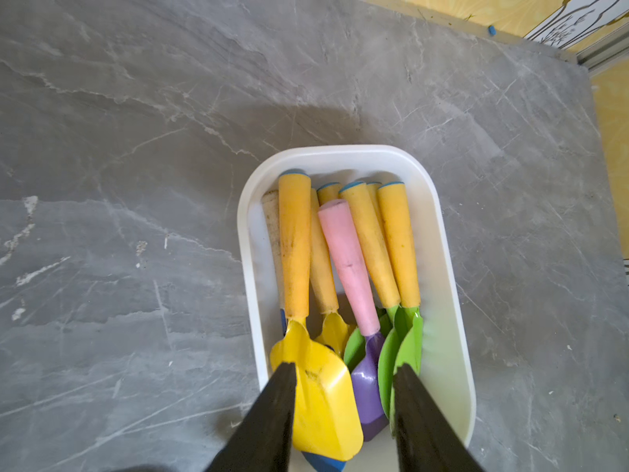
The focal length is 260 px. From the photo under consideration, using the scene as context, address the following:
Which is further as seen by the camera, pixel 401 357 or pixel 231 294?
pixel 231 294

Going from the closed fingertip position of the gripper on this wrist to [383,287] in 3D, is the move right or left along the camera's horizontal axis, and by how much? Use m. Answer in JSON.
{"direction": "right", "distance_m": 0.048}

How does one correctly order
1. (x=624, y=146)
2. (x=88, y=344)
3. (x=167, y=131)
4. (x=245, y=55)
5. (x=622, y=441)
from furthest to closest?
(x=624, y=146) → (x=622, y=441) → (x=245, y=55) → (x=167, y=131) → (x=88, y=344)

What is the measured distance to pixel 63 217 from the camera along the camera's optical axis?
20.3 cm

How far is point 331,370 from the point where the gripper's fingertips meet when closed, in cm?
9.4

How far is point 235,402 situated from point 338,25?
360 mm

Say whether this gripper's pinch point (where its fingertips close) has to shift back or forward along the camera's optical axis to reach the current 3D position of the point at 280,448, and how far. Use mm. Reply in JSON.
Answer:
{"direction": "back", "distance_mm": 19}

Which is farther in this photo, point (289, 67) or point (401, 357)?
point (289, 67)

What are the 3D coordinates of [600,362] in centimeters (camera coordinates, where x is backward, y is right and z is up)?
(-35.5, 42.6, -17.7)

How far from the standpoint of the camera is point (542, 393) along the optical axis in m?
0.315

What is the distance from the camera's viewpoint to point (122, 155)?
0.216 metres

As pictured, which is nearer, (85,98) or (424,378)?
(85,98)

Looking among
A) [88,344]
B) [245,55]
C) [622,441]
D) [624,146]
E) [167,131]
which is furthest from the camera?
[624,146]

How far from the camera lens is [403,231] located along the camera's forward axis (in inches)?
8.59

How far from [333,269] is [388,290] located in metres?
0.057

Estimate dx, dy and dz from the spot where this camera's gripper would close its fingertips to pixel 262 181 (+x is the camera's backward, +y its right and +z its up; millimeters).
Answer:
(-86, -44, 83)

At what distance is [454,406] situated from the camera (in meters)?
0.214

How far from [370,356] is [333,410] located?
46 mm

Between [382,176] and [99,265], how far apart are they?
9.03 inches

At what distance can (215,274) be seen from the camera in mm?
226

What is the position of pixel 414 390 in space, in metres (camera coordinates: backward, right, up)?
(-0.077, 0.030, -0.043)

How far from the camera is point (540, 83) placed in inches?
14.99

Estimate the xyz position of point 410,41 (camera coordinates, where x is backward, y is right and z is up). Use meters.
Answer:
(-0.311, 0.120, 0.226)

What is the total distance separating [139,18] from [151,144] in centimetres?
10.2

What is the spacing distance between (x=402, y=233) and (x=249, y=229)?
0.410ft

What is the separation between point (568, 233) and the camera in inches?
14.21

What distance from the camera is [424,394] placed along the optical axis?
0.075m
